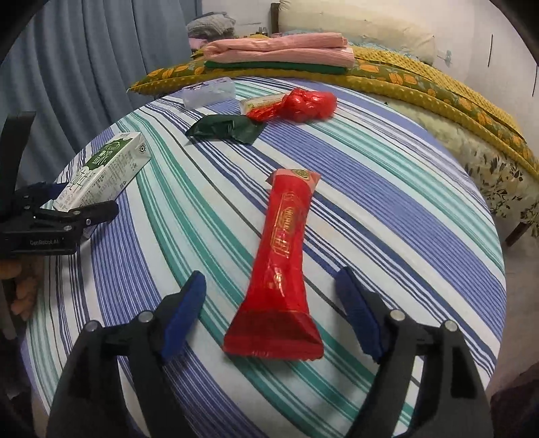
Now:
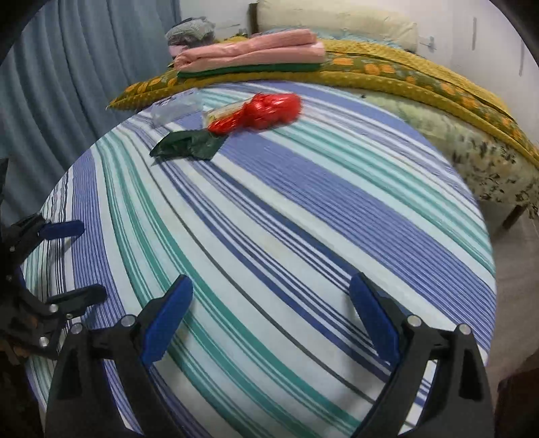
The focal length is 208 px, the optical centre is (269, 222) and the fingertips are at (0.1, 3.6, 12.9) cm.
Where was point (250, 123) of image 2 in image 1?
[289, 115]
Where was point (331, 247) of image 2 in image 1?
[376, 235]
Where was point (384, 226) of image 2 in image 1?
[416, 219]
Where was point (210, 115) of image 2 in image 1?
[248, 103]
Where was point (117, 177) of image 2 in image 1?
[146, 154]
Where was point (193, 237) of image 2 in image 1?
[239, 214]
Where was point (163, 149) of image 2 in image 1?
[201, 130]
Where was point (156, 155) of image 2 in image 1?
[192, 135]
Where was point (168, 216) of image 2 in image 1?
[209, 193]
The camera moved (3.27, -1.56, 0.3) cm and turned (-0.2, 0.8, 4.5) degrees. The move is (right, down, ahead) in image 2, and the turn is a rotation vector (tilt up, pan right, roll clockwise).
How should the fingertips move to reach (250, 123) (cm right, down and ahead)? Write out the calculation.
In image 1: (289, 115)
Lens distortion: too large to triangulate
Depth ≈ 23.1 cm
Right of the camera ≈ -2.3 cm
Down from the camera ≈ -12.1 cm
From the fingertips = (right, down, depth) − fingertips = (-2.3, -12.1, 23.1) − (0.1, 3.6, 12.9) = (-2.4, -15.7, 10.2) cm
Between the fingers? no
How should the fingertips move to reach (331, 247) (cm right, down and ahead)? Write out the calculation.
In image 1: (376, 235)
Lens distortion: too large to triangulate
Depth ≈ 13.5 cm
Right of the camera ≈ 4.2 cm
Down from the camera ≈ 1.7 cm
From the fingertips = (right, down, depth) − fingertips = (4.2, 1.7, 13.5) − (0.1, 3.6, 12.9) = (4.1, -1.9, 0.6) cm
Between the fingers? maybe
